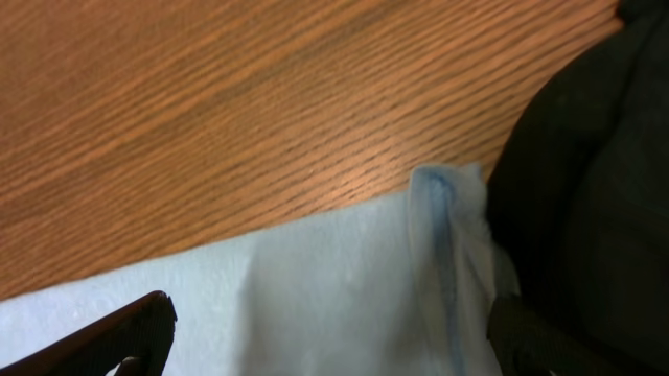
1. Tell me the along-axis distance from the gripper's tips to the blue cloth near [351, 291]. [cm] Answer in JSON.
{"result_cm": 2.9}
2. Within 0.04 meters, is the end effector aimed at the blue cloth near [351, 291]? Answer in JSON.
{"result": true}
